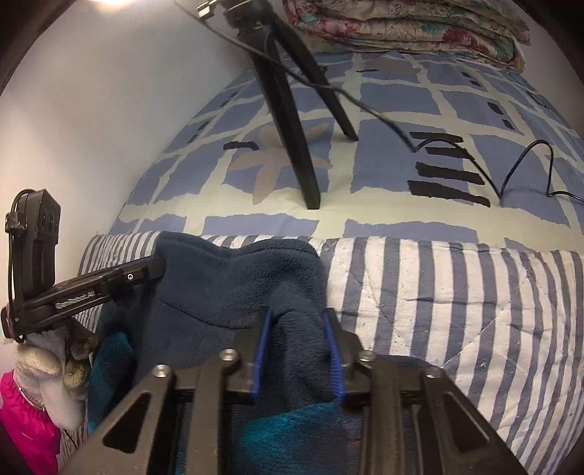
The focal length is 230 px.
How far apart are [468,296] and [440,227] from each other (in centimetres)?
6.0

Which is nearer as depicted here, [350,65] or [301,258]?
[301,258]

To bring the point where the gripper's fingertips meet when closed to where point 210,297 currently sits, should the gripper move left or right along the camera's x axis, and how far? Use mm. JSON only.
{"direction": "left", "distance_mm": 60}

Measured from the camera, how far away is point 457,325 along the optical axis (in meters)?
0.10

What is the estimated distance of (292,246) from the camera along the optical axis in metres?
0.14

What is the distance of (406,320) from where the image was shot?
4.50 inches

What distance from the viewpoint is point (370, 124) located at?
236 millimetres

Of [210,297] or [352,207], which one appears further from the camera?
[352,207]

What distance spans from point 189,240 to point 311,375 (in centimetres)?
14.3

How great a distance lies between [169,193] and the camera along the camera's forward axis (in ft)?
0.99

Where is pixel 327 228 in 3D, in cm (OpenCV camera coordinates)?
(2.6, -1.8, 17.7)

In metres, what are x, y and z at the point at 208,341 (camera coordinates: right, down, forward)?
(-0.057, 0.060, 0.135)

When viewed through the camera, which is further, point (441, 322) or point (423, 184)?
point (423, 184)

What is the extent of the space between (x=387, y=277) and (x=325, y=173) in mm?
126

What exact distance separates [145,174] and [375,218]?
498 millimetres

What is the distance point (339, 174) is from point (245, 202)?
0.10 meters

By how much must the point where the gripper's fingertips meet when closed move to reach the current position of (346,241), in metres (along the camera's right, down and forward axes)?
(0.035, -0.043, 0.021)

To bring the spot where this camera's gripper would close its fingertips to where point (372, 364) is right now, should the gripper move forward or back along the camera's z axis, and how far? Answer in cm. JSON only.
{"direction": "back", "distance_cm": 5.8}

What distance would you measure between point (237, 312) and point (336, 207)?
115mm

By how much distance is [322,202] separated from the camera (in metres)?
0.19

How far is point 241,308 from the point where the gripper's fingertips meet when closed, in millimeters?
35

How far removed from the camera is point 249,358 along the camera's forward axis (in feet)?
0.25

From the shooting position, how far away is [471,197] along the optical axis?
0.489ft

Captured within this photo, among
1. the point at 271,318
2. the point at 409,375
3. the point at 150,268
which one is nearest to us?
the point at 409,375

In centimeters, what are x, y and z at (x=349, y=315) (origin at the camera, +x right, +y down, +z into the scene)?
(3.3, 3.8, 12.7)

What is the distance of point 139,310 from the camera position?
0.17 meters

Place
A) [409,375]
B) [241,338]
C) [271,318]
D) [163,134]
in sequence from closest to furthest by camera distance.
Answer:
[409,375] → [241,338] → [271,318] → [163,134]
